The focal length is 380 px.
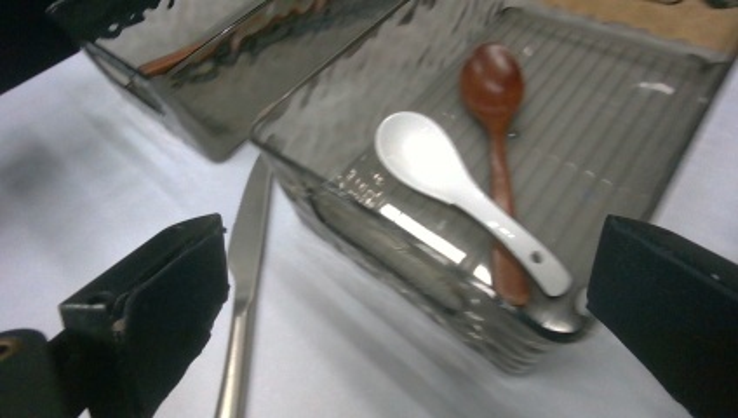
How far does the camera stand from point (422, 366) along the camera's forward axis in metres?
0.178

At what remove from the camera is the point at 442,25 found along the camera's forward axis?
25.7 cm

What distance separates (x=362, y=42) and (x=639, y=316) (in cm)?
17.9

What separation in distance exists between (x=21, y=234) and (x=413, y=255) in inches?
11.14

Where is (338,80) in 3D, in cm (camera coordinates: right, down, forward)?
(-1.6, -6.9, 20.4)

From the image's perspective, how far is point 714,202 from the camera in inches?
7.92

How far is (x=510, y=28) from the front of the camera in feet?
0.989

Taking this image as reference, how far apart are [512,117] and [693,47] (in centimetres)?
13.2

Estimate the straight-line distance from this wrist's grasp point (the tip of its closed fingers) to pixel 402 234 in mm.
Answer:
20

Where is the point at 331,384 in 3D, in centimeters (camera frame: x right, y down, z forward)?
(-1.7, 8.4, 17.9)

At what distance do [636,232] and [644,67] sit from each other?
9.85 inches

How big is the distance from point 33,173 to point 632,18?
1.515 feet

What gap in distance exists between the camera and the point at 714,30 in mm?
239

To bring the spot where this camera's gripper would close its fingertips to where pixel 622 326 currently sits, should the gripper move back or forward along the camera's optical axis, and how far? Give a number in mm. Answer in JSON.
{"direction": "back", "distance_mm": 34}

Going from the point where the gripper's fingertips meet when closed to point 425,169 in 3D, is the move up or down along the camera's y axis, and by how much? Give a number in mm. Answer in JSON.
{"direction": "up", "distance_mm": 29}

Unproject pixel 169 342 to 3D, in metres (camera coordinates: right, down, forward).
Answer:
(-0.035, 0.024, 0.066)

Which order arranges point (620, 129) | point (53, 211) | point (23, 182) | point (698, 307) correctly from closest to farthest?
point (698, 307), point (620, 129), point (53, 211), point (23, 182)

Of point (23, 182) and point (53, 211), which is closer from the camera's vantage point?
point (53, 211)

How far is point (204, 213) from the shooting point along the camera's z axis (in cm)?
24.6

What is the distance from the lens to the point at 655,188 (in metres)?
0.208

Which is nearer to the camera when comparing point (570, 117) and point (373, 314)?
point (373, 314)

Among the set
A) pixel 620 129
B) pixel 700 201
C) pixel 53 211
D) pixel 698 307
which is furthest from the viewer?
pixel 53 211

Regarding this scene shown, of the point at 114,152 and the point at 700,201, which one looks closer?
the point at 700,201

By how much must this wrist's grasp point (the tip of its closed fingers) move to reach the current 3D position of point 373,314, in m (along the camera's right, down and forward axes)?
(-0.006, 0.048, 0.082)

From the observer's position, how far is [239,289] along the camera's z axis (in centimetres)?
20.9

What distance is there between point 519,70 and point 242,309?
22.5 cm

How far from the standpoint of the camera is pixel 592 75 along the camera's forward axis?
0.261 metres
